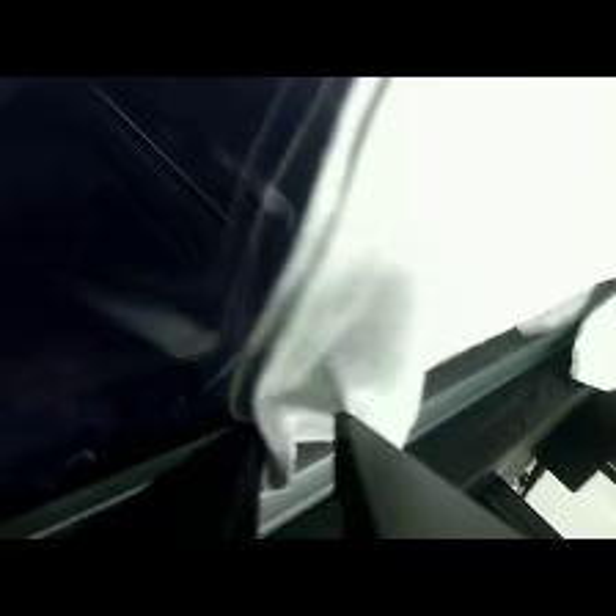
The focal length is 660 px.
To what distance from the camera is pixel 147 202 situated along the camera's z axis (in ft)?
0.398

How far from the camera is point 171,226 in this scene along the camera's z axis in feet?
0.425

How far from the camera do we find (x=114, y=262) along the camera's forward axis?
4.97 inches
